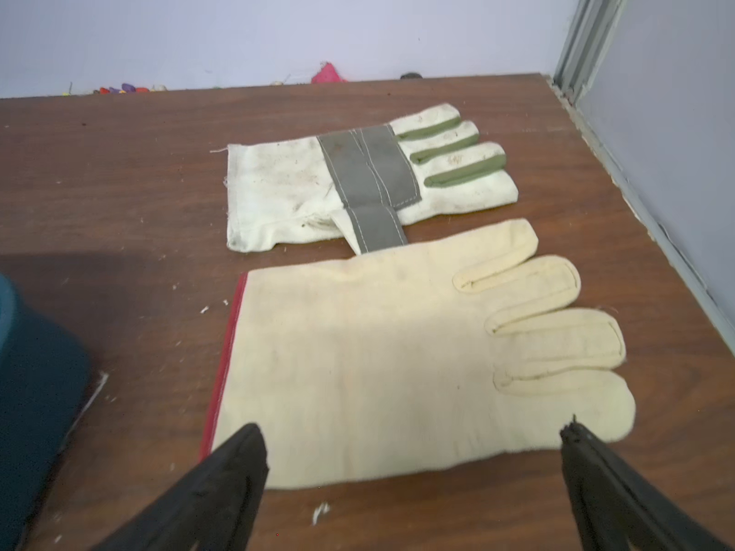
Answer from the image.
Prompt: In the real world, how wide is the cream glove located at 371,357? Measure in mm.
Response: 135 millimetres

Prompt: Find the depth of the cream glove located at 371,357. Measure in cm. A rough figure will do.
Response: 19 centimetres

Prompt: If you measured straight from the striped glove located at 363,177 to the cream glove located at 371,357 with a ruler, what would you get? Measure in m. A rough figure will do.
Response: 0.16 metres

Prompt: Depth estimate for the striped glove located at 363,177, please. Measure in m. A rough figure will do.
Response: 0.29 metres

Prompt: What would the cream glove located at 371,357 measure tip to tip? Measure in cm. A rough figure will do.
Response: 25 centimetres

